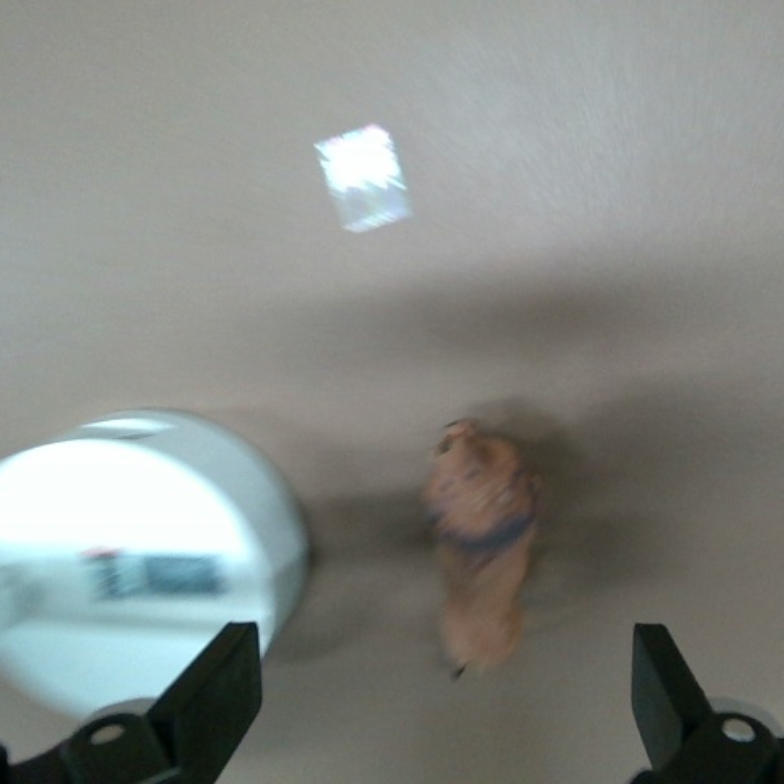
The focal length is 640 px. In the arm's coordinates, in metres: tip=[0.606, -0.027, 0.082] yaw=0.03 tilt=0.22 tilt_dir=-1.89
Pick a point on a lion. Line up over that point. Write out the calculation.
Lion: pixel (481, 547)
Where the gripper would land: (461, 576)
Error right in the image ~ 0.006 m
Error up in the image ~ 0.016 m
Image right, in the arm's axes = (cos(yaw), sin(yaw)) = (cos(0.03), sin(0.03)) = (1.000, 0.030)
Image up, in the arm's axes = (-sin(yaw), cos(yaw)) = (-0.030, 1.000)
Move = error right * image right + error up * image up = 0.006 * (1.000, 0.030) + 0.016 * (-0.030, 1.000) = (0.006, 0.016) m
New position = tip + move = (0.606, -0.027) + (0.006, 0.016) = (0.612, -0.011) m
Distance to move = sqrt(0.006**2 + 0.016**2) = 0.017 m
Lined up before the move (within 0.02 m)? 0.017 < 0.02, so yes
